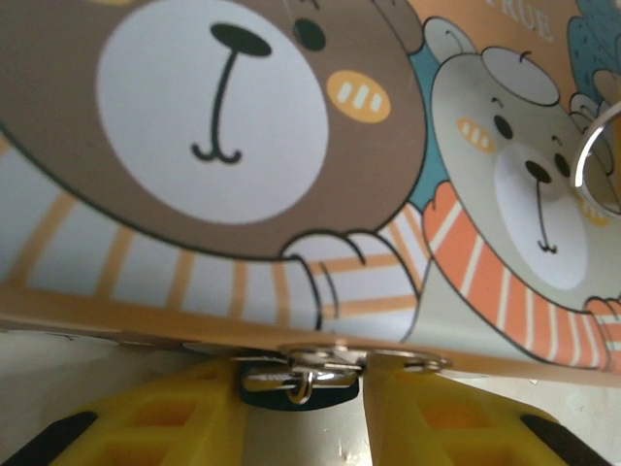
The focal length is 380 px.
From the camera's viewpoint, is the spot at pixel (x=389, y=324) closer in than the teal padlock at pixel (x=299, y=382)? yes
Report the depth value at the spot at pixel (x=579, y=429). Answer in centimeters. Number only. 15.0
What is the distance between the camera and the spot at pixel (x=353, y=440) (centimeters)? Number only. 10.8
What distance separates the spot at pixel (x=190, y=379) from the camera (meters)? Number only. 0.077
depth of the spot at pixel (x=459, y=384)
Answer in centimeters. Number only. 7.5
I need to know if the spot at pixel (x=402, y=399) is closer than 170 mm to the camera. yes
